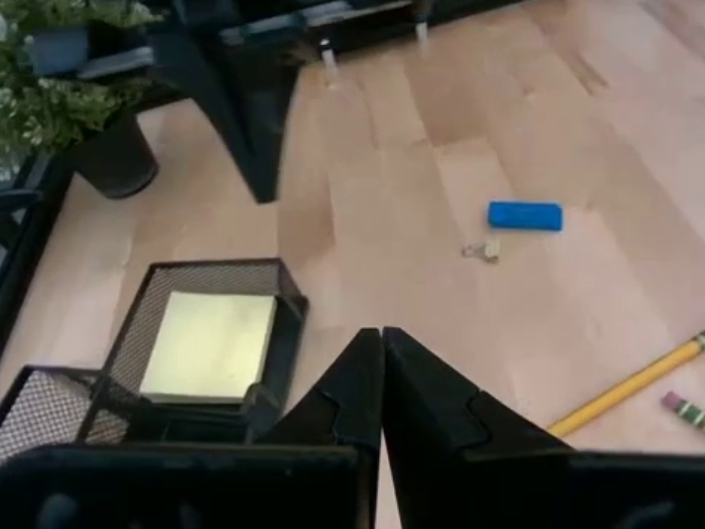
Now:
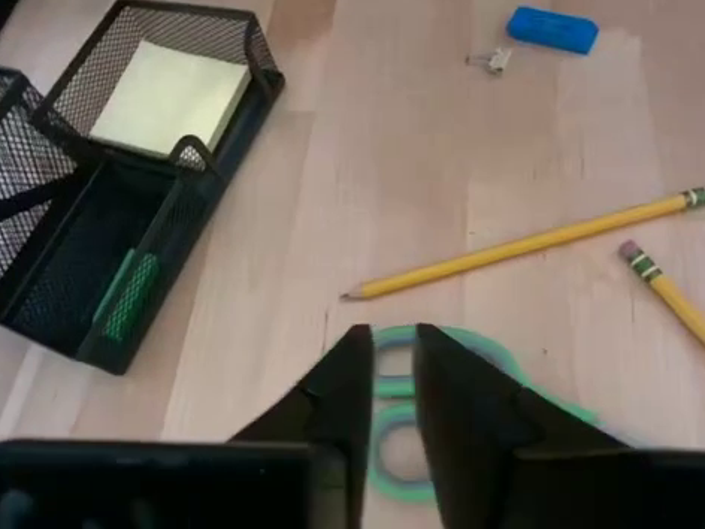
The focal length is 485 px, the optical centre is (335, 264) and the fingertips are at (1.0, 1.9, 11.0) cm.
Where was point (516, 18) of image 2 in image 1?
[492, 212]
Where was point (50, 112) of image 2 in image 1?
[107, 384]
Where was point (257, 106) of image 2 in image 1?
[291, 330]
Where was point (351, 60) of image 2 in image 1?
[362, 269]
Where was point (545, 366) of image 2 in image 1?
out of view
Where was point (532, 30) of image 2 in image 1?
[510, 220]
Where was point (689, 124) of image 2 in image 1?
[668, 276]
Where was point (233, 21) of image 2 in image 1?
[259, 267]
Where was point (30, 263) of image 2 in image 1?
out of view
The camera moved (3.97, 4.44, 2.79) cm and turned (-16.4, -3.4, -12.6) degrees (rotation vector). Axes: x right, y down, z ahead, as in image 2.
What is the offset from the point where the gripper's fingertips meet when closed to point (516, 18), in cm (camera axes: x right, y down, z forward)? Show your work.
In image 1: (492, 212)
Lens distortion: small
Without the rotation = (492, 212) rotated by (16.4, 3.4, 12.6) degrees = (560, 105)
Shift in y = 105 - 18 = 87 px
Pixels from centre = 105 - 264 = -159 px
Depth = (focal length * move down - pixels from centre * move ahead) / shift = (485 * 4.44 - (-159) * 2.79) / 87 = (2153.4 - (-443.61)) / 87 = 2597.01 / 87 = 29.9 cm
Right of the camera ~ 11.2 cm
Down from the camera ~ -15.4 cm
From the fingertips = (right, down, depth) - fingertips = (11.2, -15.4, 29.9) - (1.0, 1.9, 11.0) = (10.2, -17.3, 18.9) cm
Between the fingers? no
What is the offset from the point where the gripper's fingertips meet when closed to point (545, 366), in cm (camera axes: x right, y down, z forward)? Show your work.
In image 1: out of view, so can't triangulate
Depth ~ 21.3 cm
Right of the camera = (x - centre x) * depth / focal length = (545 - 335) * 21.3 / 485 = 9.2 cm
Down from the camera = (y - centre y) * depth / focal length = (366 - 264) * 21.3 / 485 = 4.5 cm
From the fingertips = (right, down, depth) - fingertips = (9.2, 4.5, 21.3) - (1.0, 1.9, 11.0) = (8.2, 2.6, 10.3) cm
Between the fingers? no
